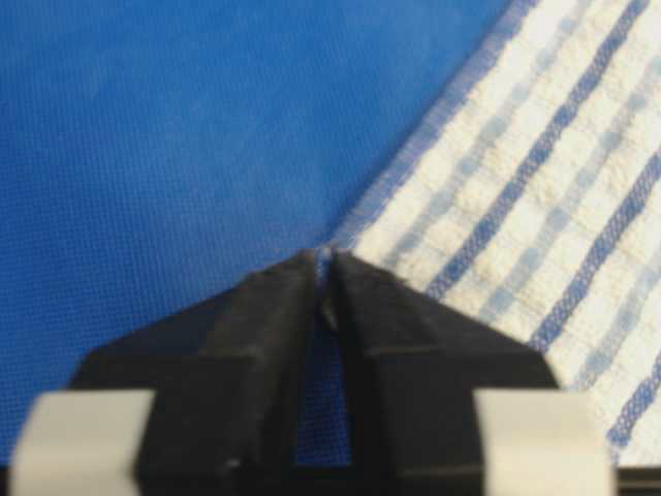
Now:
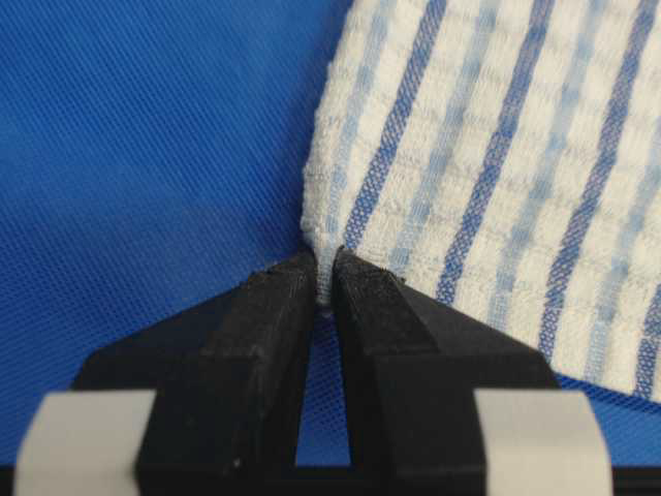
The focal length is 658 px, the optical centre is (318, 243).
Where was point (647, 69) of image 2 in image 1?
out of view
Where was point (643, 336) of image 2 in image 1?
out of view
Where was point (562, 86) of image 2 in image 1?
out of view
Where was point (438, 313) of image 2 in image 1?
on the gripper
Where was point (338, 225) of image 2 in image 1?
moved
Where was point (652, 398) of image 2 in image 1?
out of view
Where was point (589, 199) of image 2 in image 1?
out of view
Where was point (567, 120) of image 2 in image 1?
out of view
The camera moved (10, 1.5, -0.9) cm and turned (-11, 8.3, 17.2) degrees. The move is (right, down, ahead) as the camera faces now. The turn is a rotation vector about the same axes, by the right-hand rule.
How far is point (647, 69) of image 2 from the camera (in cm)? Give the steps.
Match in image 1: out of view, so can't triangulate
Depth by eye: about 17.6 cm
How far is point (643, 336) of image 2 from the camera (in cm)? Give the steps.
Match in image 1: out of view, so can't triangulate
Depth by eye: about 17.7 cm
